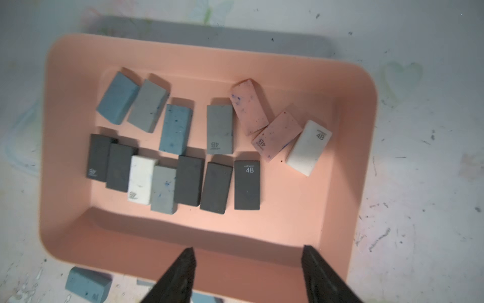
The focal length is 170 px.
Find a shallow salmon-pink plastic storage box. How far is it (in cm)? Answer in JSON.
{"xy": [101, 231], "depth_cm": 18.9}
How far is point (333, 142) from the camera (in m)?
0.167
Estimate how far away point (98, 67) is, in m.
0.176
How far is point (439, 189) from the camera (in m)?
0.164
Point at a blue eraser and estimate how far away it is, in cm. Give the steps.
Location: (120, 95)
Edge pixels: (106, 119), (129, 79)
Size in pixels = √((129 - 106)² + (119 - 79)²) = 46 px
True size ≈ 4.5 cm
Distance from the camera = focal length · true size / size in pixels = 170 · 4.5 / 46 = 16.6 cm
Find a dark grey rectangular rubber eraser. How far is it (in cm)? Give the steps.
Location: (247, 168)
Edge pixels: (247, 160), (247, 209)
Size in pixels = 209 - 160 = 49 px
True size ≈ 4.5 cm
Distance from the camera = focal length · true size / size in pixels = 170 · 4.5 / 49 = 15.6 cm
